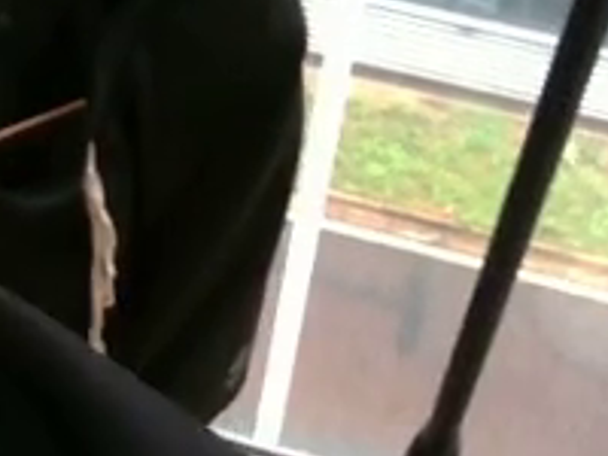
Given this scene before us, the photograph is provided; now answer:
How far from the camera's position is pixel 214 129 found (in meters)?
0.61

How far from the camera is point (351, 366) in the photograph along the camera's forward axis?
1.44 metres

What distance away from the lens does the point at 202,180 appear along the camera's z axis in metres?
0.63

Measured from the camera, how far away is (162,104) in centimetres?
59.1

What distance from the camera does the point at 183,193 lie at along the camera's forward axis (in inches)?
24.71

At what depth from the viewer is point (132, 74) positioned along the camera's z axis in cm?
57.1
